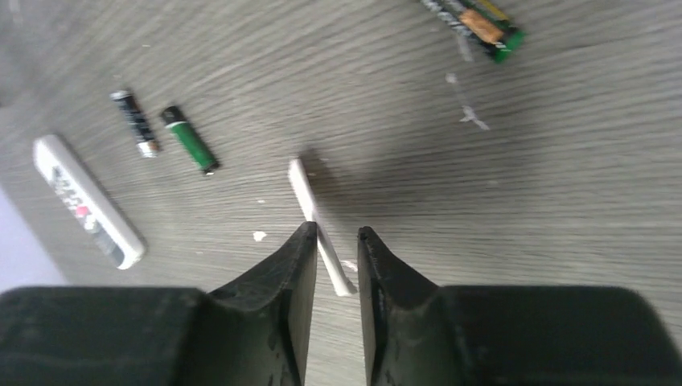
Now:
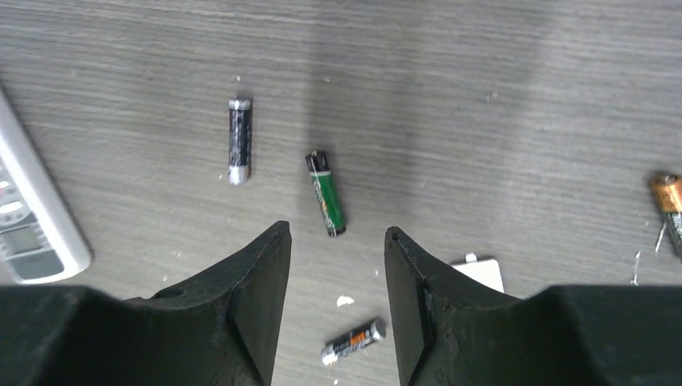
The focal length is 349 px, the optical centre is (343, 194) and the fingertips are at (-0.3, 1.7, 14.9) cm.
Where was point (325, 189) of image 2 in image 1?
[181, 137]
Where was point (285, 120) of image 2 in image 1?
[151, 92]
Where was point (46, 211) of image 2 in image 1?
[105, 216]
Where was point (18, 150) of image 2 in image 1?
[82, 182]
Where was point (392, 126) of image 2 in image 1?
[192, 60]
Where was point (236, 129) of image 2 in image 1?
[125, 114]
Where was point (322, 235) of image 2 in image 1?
[213, 180]
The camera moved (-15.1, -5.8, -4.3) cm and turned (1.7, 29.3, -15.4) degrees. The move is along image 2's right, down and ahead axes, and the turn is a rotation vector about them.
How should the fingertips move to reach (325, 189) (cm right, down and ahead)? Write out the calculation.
Match in image 1: (181, 137)
Lens distortion: small
Without the rotation = (181, 137) rotated by (-1.7, -29.3, 15.4) degrees = (-95, 27)
Parallax in x = -95 − 325 = -420 px
Pixels from centre = -95 − 343 = -438 px
Depth = (focal length × move right − pixels from centre × move ahead) / parallax = (349 × (-15.1) − (-438) × (-4.3)) / (-420) = (-5269.9 − 1883.4) / (-420) = -7153.3 / (-420) = 17.0 cm
Right of the camera = (x − centre x) × depth / focal length = (325 − 343) × 17.0 / 349 = -0.9 cm
Down from the camera = (y − centre y) × depth / focal length = (189 − 194) × 17.0 / 349 = -0.2 cm
Offset = (right, down, depth) − fingertips = (-0.9, -0.2, 17.0) − (-0.3, 1.7, 14.9) = (-0.6, -1.9, 2.1) cm
Between the fingers? no
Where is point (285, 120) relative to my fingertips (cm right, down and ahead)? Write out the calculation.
Match in image 1: (151, 92)
Lens distortion: small
Without the rotation = (151, 92) rotated by (-1.7, -29.3, 15.4) degrees = (-137, -61)
Parallax in x = -137 − 285 = -422 px
Pixels from centre = -137 − 343 = -480 px
Depth = (focal length × move right − pixels from centre × move ahead) / parallax = (349 × (-15.1) − (-480) × (-4.3)) / (-422) = (-5269.9 − 2064) / (-422) = -7333.9 / (-422) = 17.4 cm
Right of the camera = (x − centre x) × depth / focal length = (285 − 343) × 17.4 / 349 = -2.9 cm
Down from the camera = (y − centre y) × depth / focal length = (120 − 194) × 17.4 / 349 = -3.7 cm
Offset = (right, down, depth) − fingertips = (-2.9, -3.7, 17.4) − (-0.3, 1.7, 14.9) = (-2.6, -5.4, 2.5) cm
Between the fingers? no
